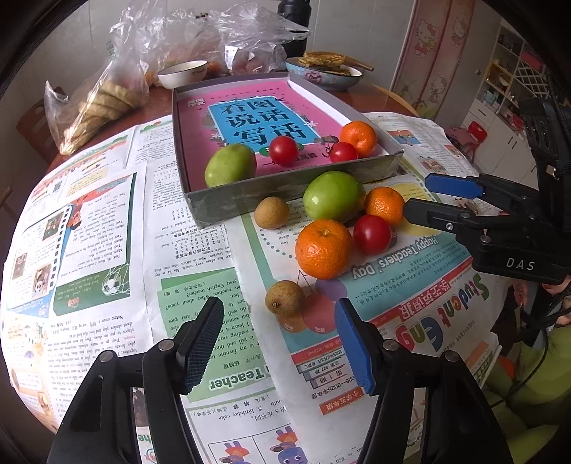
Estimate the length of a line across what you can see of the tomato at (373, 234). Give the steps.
Real size ≈ 3.1 cm
Opposite edges: (373, 215), (373, 255)
Size in the image = 255 - 215 = 40 px
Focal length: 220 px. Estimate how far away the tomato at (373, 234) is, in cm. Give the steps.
Depth = focal length * real size / size in the image = 220 * 3.1 / 40 = 17.1 cm
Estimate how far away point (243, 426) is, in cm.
9.9
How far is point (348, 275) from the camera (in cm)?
16.2
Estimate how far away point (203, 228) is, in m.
0.18
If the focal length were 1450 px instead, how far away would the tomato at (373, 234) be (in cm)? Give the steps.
Depth = focal length * real size / size in the image = 1450 * 3.1 / 40 = 112.4 cm
